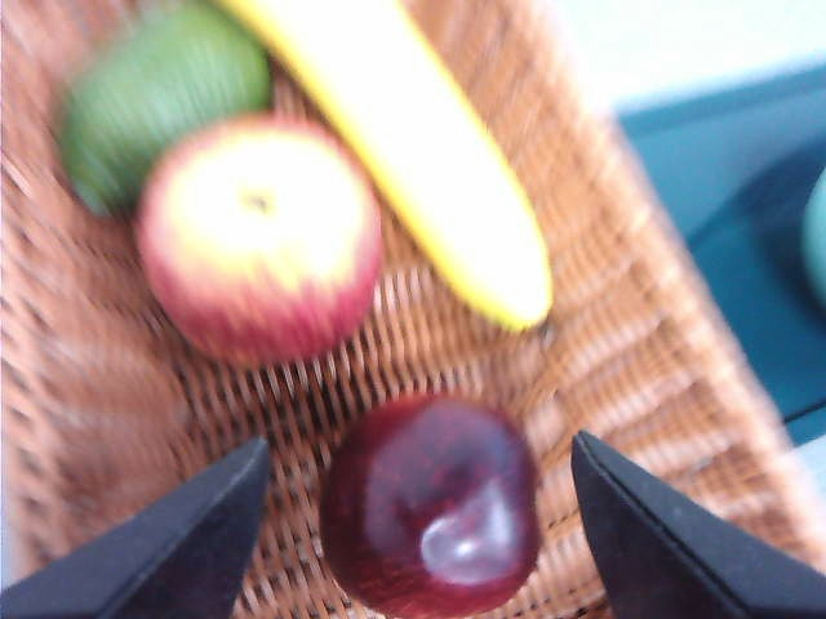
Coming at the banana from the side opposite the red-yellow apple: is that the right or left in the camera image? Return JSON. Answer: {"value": "right"}
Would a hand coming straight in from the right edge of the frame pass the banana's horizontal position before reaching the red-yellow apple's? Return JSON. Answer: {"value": "yes"}
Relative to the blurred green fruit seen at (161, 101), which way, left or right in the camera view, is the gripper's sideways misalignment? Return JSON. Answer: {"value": "right"}
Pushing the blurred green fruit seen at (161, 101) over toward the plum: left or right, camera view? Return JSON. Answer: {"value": "right"}
